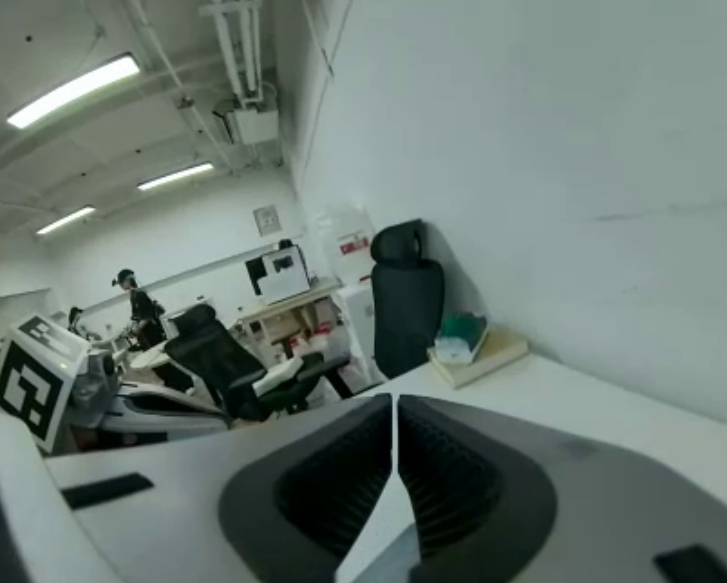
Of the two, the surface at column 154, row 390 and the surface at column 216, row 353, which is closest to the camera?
the surface at column 154, row 390
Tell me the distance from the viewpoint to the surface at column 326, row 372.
128.9 centimetres
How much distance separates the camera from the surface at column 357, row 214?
160.8 centimetres
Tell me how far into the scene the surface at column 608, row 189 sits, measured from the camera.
33.8 centimetres
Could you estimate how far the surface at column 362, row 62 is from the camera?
97.9 centimetres
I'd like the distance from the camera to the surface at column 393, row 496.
37.0 centimetres
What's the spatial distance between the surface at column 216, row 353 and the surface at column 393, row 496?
170.1 centimetres
